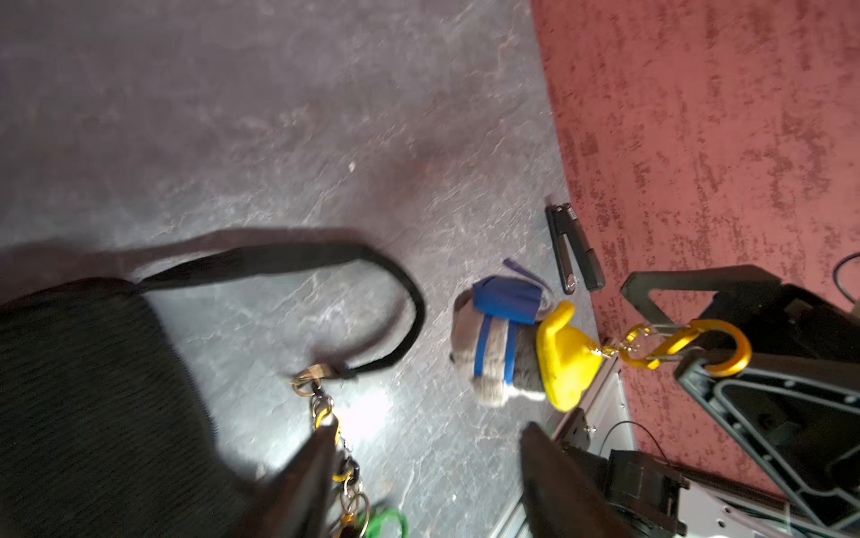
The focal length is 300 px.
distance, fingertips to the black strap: 190 mm
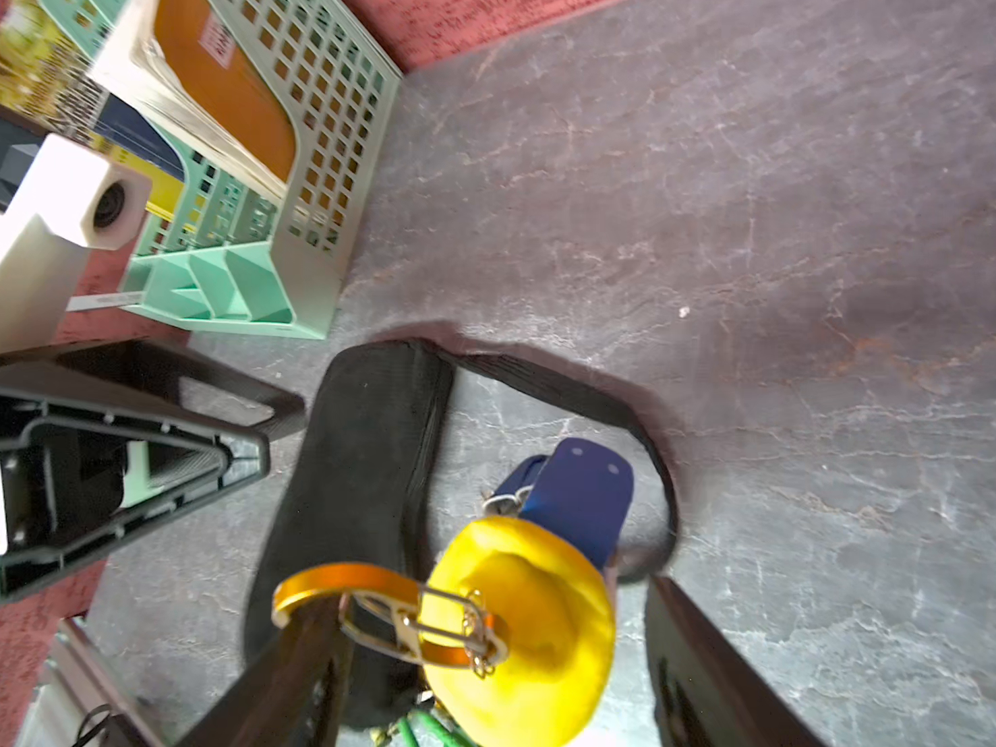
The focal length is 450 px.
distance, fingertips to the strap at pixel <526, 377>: 253 mm
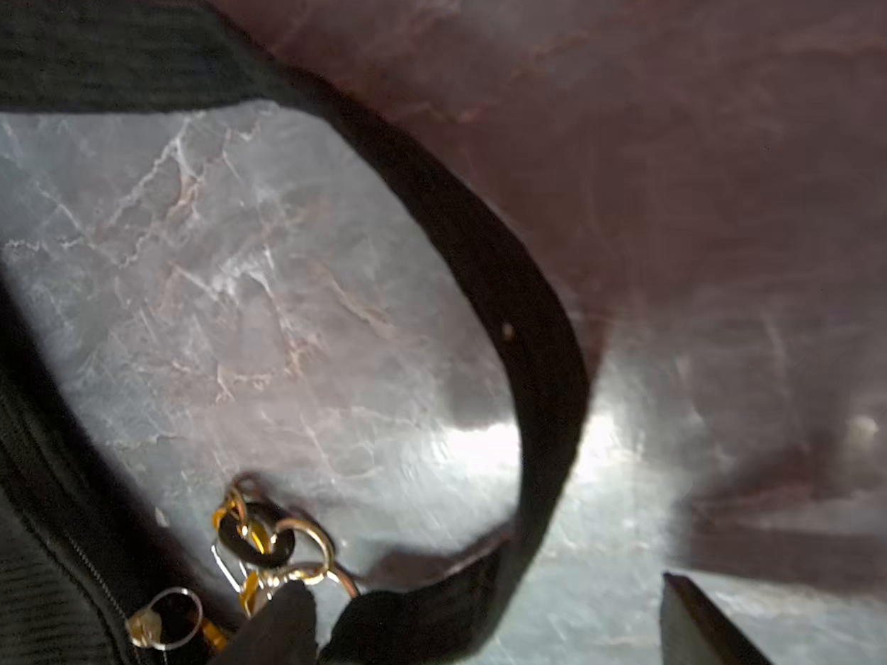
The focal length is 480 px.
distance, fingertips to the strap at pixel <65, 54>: 143 mm
